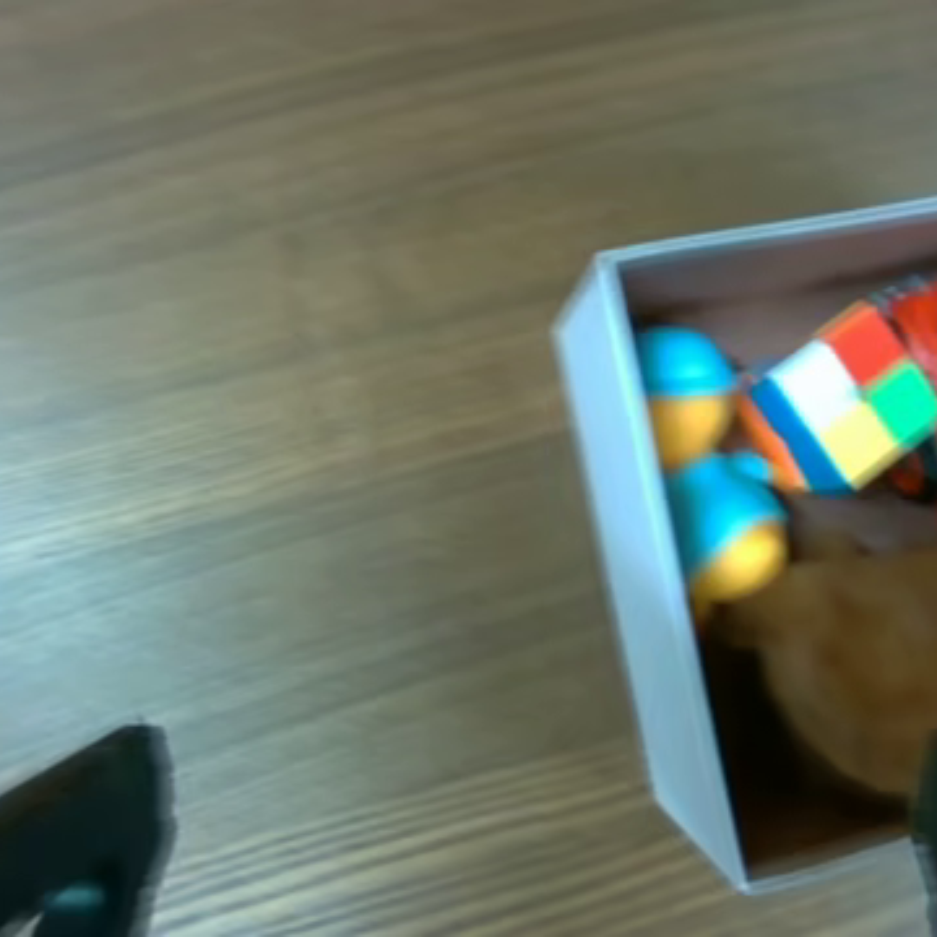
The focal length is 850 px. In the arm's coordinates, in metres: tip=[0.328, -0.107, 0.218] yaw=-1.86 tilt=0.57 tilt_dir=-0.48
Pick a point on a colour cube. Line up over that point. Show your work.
Colour cube: at (841, 407)
Spot straight below the gripper: (469, 619)
Gap right in the picture ≈ 0.128 m
Gap up in the picture ≈ 0.077 m
Picture right, in the arm's axes = (cos(yaw), sin(yaw)) = (cos(-1.86), sin(-1.86)) = (-0.285, -0.958)
Picture up, in the arm's axes = (-sin(yaw), cos(yaw)) = (0.958, -0.285)
Move = gap right × picture right + gap up × picture up = 0.128 × (-0.285, -0.958) + 0.077 × (0.958, -0.285) = (0.037, -0.145) m
New position = tip + move = (0.328, -0.107) + (0.037, -0.145) = (0.365, -0.252) m
Distance to move = √(0.037² + (-0.145)²) = 0.150 m
Already lined up (within 0.02 m)? 0.150 ≥ 0.02, so no
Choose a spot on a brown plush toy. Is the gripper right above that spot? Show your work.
Brown plush toy: at (912, 641)
Spot straight below the gripper: (469, 619)
Gap right in the picture ≈ 0.144 m
Gap up in the picture ≈ -0.003 m
Picture right, in the arm's axes = (cos(yaw), sin(yaw)) = (cos(-1.86), sin(-1.86)) = (-0.285, -0.958)
Picture up, in the arm's axes = (-sin(yaw), cos(yaw)) = (0.958, -0.285)
Move = gap right × picture right + gap up × picture up = 0.144 × (-0.285, -0.958) + (-0.003) × (0.958, -0.285) = (-0.044, -0.137) m
New position = tip + move = (0.328, -0.107) + (-0.044, -0.137) = (0.284, -0.244) m
Distance to move = √((-0.044)² + (-0.137)²) = 0.144 m
Lined up (within 0.02 m)? 0.144 ≥ 0.02, so no
